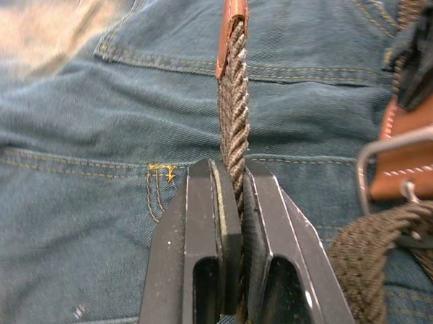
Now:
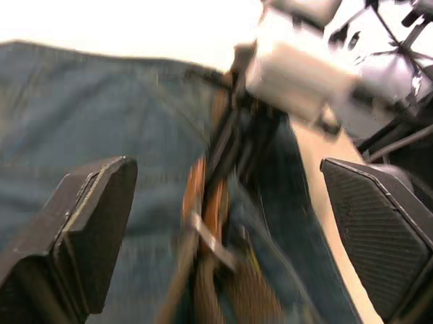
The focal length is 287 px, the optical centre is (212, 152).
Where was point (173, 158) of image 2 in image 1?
[335, 45]
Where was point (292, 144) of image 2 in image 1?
out of view
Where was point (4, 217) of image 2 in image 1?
[123, 110]
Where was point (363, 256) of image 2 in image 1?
on the gripper
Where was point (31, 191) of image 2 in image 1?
[151, 83]
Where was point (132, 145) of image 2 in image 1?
[273, 30]
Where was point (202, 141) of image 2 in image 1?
[383, 21]
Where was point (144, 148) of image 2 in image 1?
[291, 34]
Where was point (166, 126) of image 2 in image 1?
[323, 4]
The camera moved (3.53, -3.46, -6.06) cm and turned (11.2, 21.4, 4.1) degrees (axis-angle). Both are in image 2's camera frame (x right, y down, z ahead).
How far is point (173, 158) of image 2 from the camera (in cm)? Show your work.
Match in image 1: (335, 45)
Lens distortion: small
Without the rotation = (335, 45) rotated by (-11.2, -21.4, -4.1) degrees = (213, 107)
Disparity in y = 107 - 158 = -51 px
Pixels from centre = 107 - 152 = -45 px
Depth = (focal length × move down - pixels from centre × move ahead) / disparity = (287 × (-3.46) - (-45) × (-6.06)) / (-51) = (-993.02 - 272.7) / (-51) = -1265.72 / (-51) = 24.8 cm
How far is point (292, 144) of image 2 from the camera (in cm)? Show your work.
Match in image 1: out of view, so can't triangulate
Depth by eye ≈ 25.9 cm
